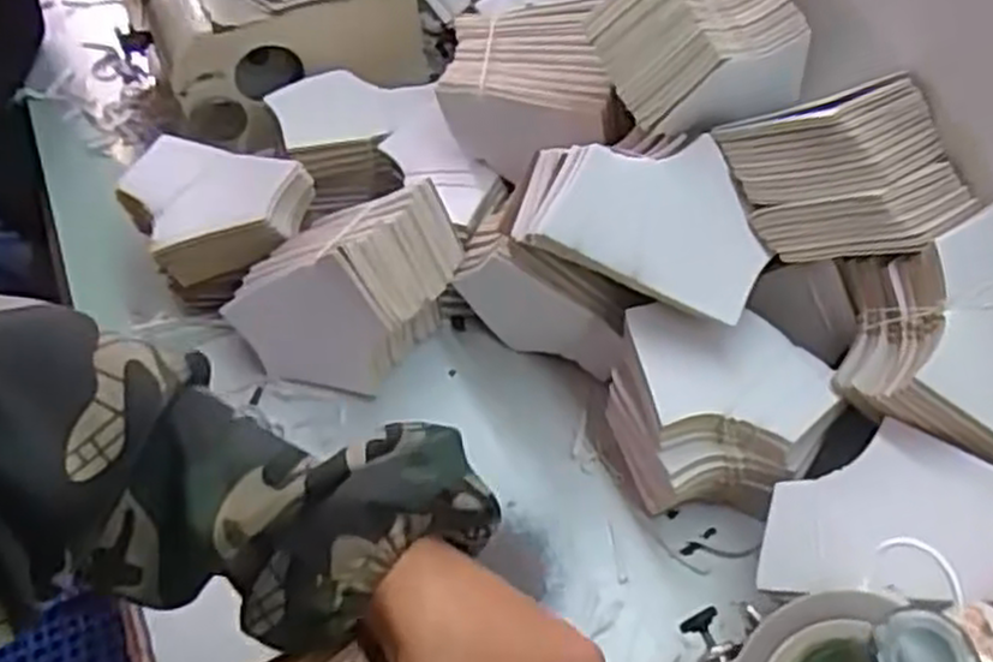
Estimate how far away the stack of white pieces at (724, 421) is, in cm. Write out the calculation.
Edge pixels: (605, 408), (843, 408)
Physical span ≈ 15.6 cm
Apparent span = 843 − 605 = 238 px
Focal length ≈ 900 px
Depth = focal length × physical span / apparent span = 900 × 15.6 / 238 = 59.0 cm
